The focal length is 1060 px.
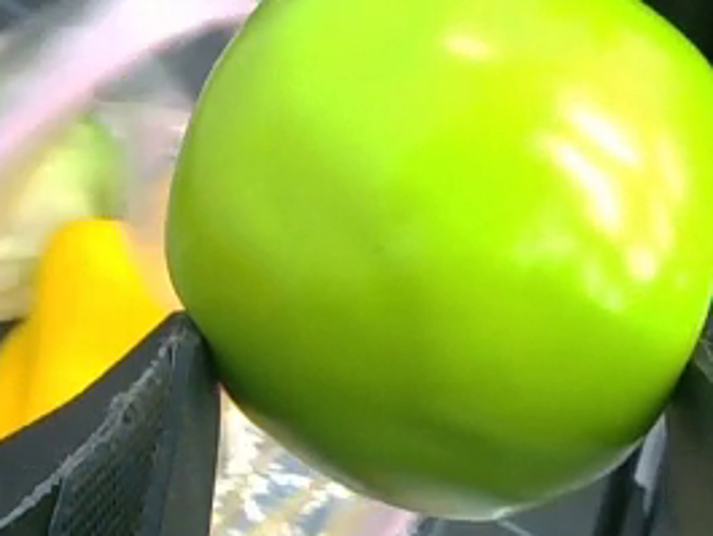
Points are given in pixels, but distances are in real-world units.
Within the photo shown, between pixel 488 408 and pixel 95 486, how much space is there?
0.05 m

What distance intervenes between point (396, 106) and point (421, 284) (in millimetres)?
21

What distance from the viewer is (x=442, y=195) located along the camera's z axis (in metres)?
0.12

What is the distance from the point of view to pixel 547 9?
12.3 centimetres

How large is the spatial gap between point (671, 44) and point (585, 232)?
0.03m

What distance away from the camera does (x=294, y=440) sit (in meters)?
0.14

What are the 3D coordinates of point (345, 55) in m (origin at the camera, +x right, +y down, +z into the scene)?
(-0.001, -0.026, 0.128)

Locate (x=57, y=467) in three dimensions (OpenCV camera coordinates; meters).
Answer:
(-0.026, 0.017, 0.096)

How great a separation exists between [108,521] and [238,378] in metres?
0.04

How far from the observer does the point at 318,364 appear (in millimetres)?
128

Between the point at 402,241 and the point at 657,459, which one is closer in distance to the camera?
the point at 402,241

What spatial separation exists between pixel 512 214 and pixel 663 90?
24 mm

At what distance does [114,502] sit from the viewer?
10.2cm

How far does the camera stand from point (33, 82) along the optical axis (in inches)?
7.37

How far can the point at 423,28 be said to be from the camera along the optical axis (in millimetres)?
126

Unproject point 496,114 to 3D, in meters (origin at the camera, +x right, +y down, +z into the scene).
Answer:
(0.016, -0.018, 0.119)

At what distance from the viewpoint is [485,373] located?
0.12 m

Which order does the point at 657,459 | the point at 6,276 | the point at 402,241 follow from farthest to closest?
1. the point at 657,459
2. the point at 6,276
3. the point at 402,241

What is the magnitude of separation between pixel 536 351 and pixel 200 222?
46 mm

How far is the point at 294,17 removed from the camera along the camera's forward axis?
135 millimetres

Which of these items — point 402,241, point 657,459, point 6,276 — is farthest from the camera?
point 657,459

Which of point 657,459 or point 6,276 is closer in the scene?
point 6,276
